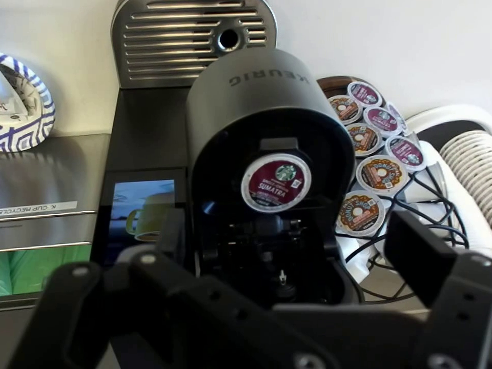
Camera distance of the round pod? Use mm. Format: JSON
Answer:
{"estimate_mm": 264}
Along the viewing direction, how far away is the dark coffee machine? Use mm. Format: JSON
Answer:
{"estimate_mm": 253}
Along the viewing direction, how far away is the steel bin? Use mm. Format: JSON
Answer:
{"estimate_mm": 502}
